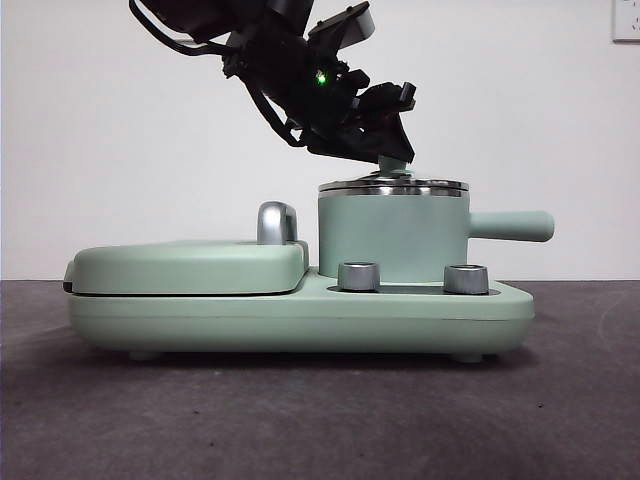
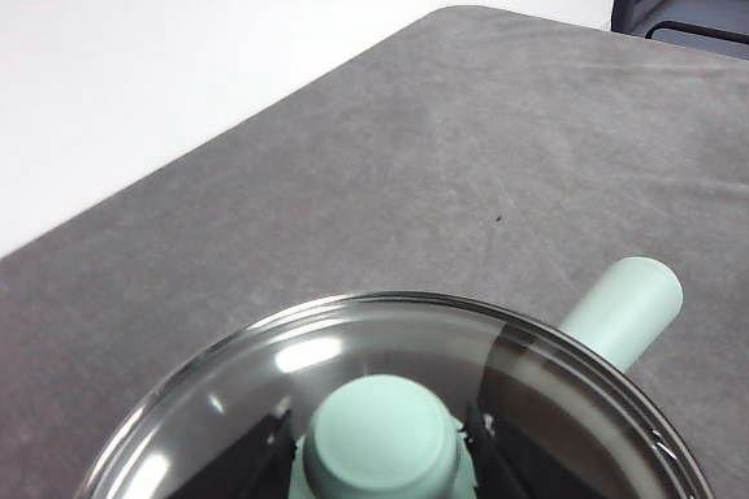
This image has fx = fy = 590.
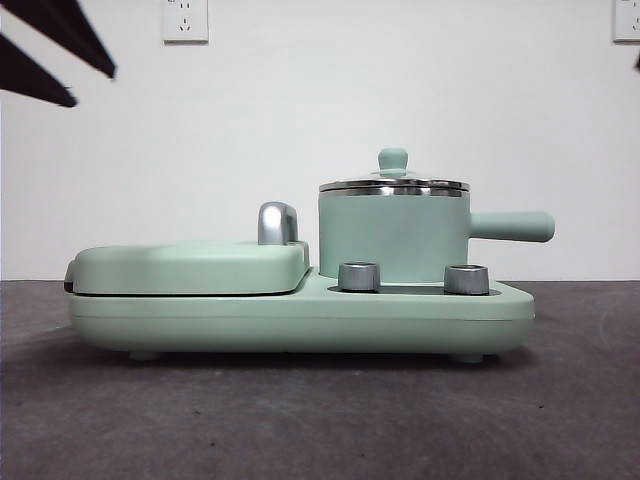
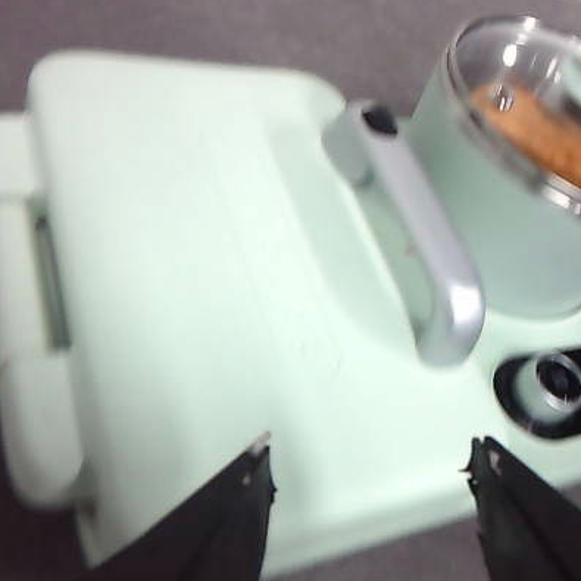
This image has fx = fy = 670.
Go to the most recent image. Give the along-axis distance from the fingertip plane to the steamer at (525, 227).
8.4 in.
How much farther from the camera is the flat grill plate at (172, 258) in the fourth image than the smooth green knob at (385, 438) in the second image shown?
6.2 in.
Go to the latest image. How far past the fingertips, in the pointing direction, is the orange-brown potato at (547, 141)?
9.9 in.
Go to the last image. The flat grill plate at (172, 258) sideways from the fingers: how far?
Left by 3.3 in.
